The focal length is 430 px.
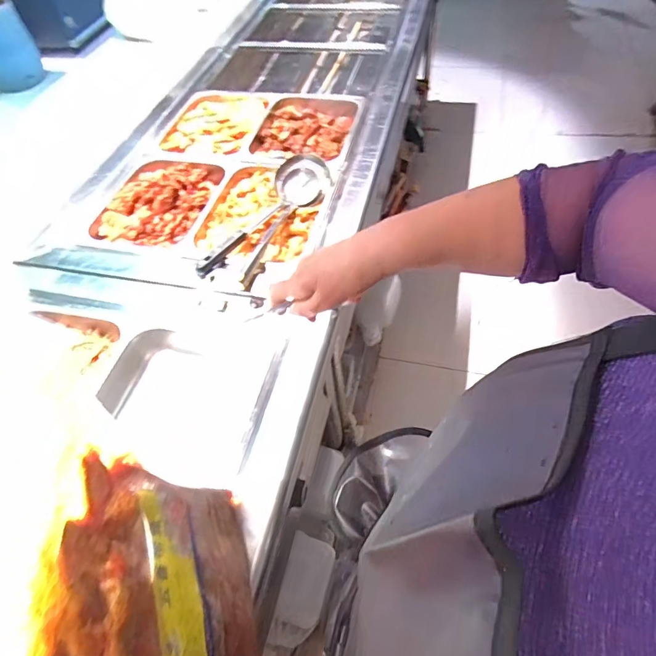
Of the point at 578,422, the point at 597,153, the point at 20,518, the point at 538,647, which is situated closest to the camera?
the point at 538,647

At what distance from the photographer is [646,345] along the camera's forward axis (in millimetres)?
210

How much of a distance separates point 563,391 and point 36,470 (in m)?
0.775

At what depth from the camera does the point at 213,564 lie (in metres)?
0.416

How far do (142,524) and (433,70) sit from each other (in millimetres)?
2643

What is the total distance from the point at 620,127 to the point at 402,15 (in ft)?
4.695

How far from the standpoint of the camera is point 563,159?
7.966 ft

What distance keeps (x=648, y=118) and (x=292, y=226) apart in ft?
7.478

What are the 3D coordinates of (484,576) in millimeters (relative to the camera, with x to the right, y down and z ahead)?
(58, 93, 160)

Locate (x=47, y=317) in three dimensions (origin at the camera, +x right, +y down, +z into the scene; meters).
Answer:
(-0.524, -0.019, 0.803)

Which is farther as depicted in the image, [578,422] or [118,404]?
[118,404]

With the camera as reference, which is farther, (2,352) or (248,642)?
(2,352)

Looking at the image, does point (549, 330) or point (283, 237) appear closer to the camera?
point (283, 237)

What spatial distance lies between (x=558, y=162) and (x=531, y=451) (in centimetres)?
268.3

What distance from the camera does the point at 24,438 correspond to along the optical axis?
0.709m

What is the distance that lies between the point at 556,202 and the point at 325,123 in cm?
96.4

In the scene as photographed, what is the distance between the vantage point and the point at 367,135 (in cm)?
104.6

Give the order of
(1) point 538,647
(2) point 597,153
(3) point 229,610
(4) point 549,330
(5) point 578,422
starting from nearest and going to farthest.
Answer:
1. (1) point 538,647
2. (5) point 578,422
3. (3) point 229,610
4. (4) point 549,330
5. (2) point 597,153

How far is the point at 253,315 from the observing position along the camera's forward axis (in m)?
0.746

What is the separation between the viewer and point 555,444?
197mm

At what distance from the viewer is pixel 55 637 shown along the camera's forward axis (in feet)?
0.836

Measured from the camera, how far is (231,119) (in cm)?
116.3

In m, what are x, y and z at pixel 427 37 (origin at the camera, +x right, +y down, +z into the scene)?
(0.477, -1.390, 2.058)
